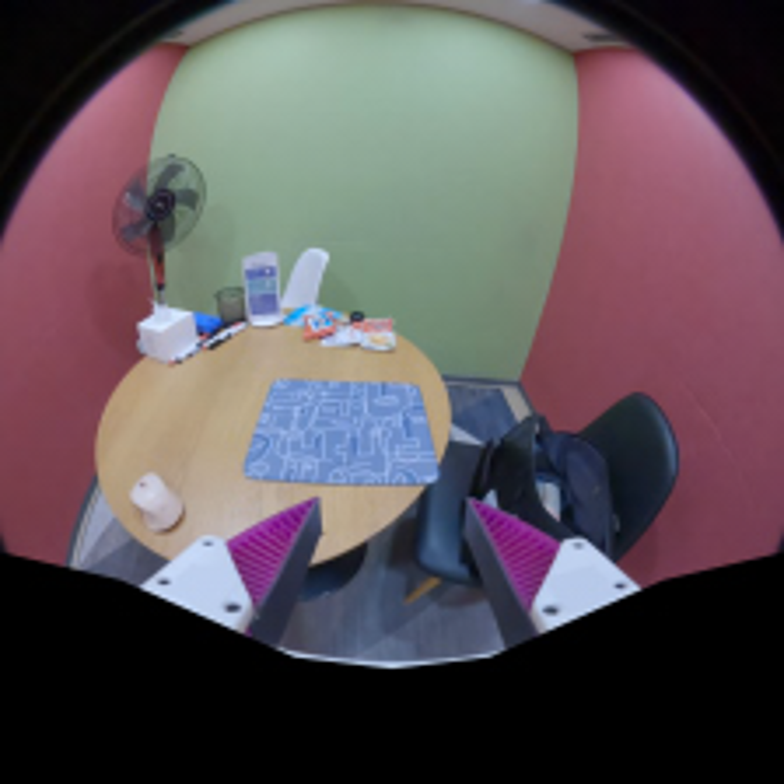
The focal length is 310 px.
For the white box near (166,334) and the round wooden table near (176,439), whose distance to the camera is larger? white box
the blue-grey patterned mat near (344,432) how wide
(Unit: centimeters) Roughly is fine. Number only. 30
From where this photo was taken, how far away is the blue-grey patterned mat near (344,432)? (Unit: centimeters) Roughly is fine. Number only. 51
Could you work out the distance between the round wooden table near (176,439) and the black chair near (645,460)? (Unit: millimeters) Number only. 977
